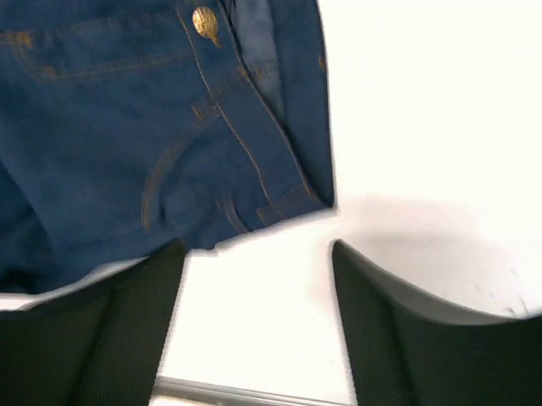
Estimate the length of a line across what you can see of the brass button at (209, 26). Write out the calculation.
True span ≈ 2.1 cm
Opposite edges: (195, 29), (218, 25)
Apparent span = √((218 - 195)² + (29 - 25)²) = 23 px
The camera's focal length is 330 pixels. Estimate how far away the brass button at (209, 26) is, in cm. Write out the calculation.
Depth = focal length · true span / apparent span = 330 · 2.1 / 23 = 30.1 cm
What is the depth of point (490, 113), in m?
0.259
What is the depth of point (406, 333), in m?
0.066
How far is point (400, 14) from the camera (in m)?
0.259
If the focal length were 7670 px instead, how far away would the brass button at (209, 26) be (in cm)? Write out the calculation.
Depth = focal length · true span / apparent span = 7670 · 2.1 / 23 = 700.3 cm
